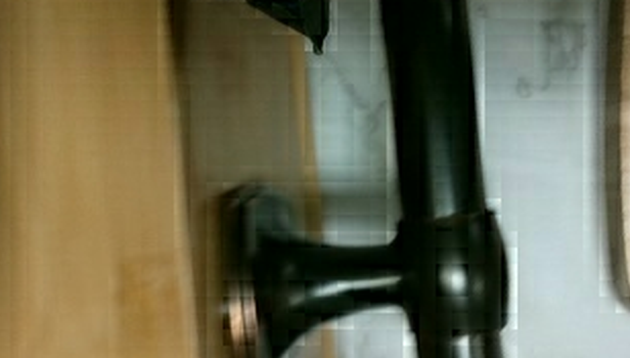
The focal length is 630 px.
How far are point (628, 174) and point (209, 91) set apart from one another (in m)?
0.15

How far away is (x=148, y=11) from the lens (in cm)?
11.9

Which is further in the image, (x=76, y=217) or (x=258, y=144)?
(x=258, y=144)

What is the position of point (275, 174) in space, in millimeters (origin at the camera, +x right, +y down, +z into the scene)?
(-12, -1, 190)

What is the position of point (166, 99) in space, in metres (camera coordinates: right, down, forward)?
(-0.027, -0.015, 0.119)

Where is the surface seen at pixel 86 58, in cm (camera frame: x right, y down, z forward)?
(-4.2, -2.3, 12.1)

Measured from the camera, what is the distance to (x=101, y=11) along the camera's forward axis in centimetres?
12.0

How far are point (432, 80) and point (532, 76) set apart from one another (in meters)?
0.10

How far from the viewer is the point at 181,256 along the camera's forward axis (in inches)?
4.70

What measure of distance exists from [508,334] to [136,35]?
178mm

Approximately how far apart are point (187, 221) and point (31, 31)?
0.152ft

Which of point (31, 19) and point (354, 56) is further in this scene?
point (354, 56)

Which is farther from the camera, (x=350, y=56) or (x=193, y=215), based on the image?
(x=350, y=56)

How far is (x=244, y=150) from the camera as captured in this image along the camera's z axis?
0.530 ft

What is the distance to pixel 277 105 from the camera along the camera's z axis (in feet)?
0.65

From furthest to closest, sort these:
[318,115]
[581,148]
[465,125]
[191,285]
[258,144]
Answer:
[318,115], [581,148], [258,144], [465,125], [191,285]

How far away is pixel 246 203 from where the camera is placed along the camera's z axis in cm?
15.0

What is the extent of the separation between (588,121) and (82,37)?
0.585ft

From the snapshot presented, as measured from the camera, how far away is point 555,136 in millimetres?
229

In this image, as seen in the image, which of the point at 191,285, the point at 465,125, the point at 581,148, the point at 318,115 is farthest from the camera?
the point at 318,115

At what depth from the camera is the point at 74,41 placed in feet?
0.40

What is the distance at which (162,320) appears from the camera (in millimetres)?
120

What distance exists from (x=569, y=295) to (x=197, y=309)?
0.16m
